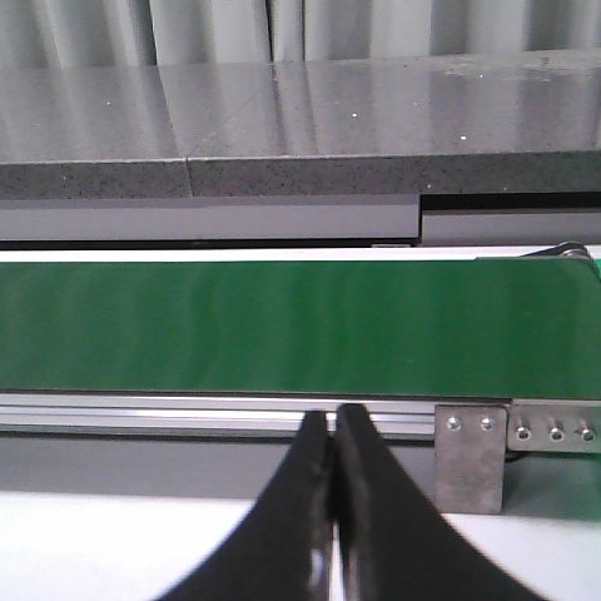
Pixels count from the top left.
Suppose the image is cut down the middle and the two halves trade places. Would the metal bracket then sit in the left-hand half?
Yes.
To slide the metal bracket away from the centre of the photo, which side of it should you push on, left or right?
Left.
